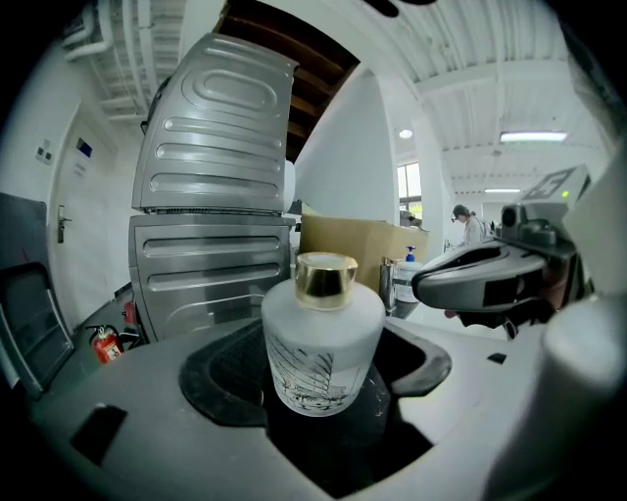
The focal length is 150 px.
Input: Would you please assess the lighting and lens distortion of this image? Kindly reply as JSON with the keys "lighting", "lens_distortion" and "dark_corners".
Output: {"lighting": "bright indoor lighting", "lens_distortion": "strong, fisheye-like", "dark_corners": true}
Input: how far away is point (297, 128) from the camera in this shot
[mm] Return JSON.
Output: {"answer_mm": 1356}
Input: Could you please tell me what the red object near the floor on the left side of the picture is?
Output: A fire extinguisher.
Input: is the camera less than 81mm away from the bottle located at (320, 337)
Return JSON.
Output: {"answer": true}
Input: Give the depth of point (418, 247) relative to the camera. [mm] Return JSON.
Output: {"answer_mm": 621}
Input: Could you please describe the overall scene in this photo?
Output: A frosted bottle with a shiny gold collar stands in the foreground of a bright indoor space with white walls, seen through a wide, fisheye-like view. Behind it are two stacked grey metal-looking panels, a brown box and a dark gripper-like device, with a door and a red fire extinguisher off to the left. Farther back on the right, a figure with dark hair and light clothing can be seen under ceiling lights.
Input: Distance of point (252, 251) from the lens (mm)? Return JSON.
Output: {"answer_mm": 443}
